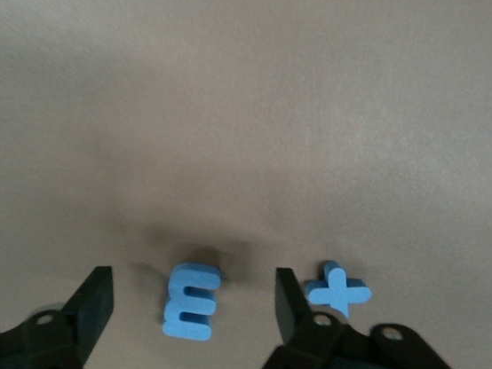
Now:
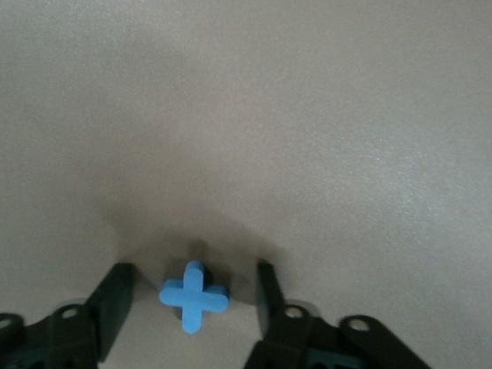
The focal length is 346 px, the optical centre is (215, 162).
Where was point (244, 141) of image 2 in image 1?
[362, 150]
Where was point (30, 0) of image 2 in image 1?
[157, 60]
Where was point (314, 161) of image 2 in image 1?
[426, 157]
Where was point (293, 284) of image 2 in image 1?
[420, 267]
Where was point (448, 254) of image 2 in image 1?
out of view
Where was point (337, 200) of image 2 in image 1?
[450, 187]
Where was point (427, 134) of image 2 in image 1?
out of view
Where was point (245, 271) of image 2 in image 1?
[377, 263]
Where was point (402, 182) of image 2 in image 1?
out of view
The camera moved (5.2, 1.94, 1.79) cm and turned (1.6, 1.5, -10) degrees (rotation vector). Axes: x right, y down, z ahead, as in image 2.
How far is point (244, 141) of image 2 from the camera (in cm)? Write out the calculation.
Match in image 1: (362, 150)
Lens distortion: small
With the camera's turn undone = (362, 150) rotated by (-1.6, -1.5, 10) degrees = (351, 184)
Shift in x = 351 − 244 = 107 px
Pixels from centre = 351 − 215 = 136 px
Depth = (focal length × move right − pixels from centre × move ahead) / shift = (346 × 5.2 − 136 × 1.79) / 107 = (1799.2 − 243.44) / 107 = 1555.76 / 107 = 14.5 cm
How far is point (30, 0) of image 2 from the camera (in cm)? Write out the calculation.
Match in image 1: (157, 60)
Lens distortion: small
With the camera's turn undone = (157, 60) rotated by (-1.6, -1.5, 10) degrees = (166, 61)
Shift in x = 166 − 30 = 136 px
Pixels from centre = 166 − 215 = -49 px
Depth = (focal length × move right − pixels from centre × move ahead) / shift = (346 × 5.2 − (-49) × 1.79) / 136 = (1799.2 − (-87.71)) / 136 = 1886.91 / 136 = 13.9 cm
